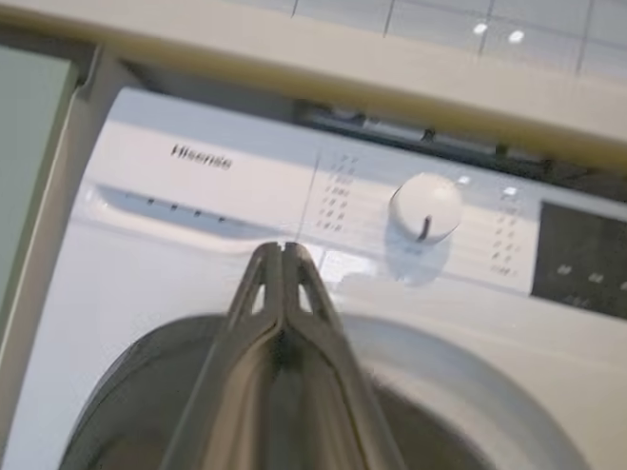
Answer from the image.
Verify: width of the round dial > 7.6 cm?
No
